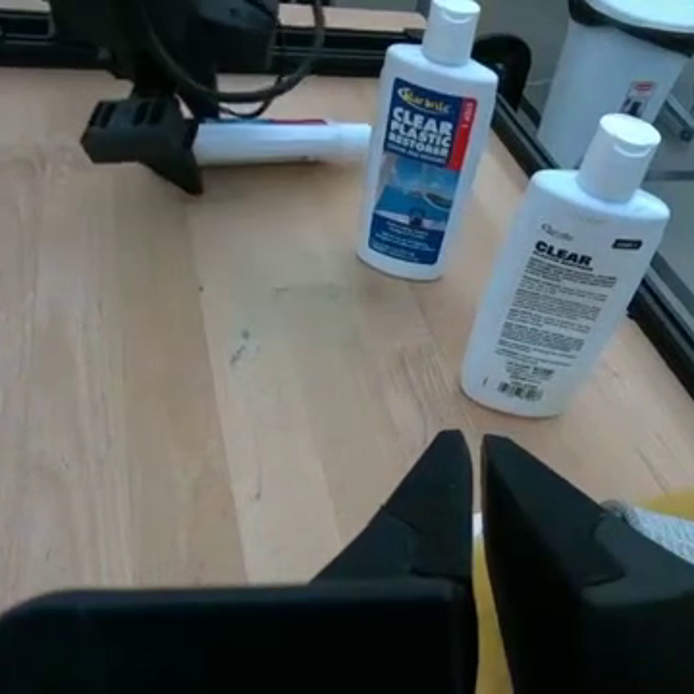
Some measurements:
> What would you say the width of the white bottle seen at 575,259 is? Report lengths in m. Round it.
approximately 0.07 m
> gripper aperture needed for the white cap seen at 627,141? Report lengths in m. Round it.
approximately 0.03 m
> Do you think the white cap seen at 627,141 or the white bottle seen at 575,259 is closer to the camera?
the white cap
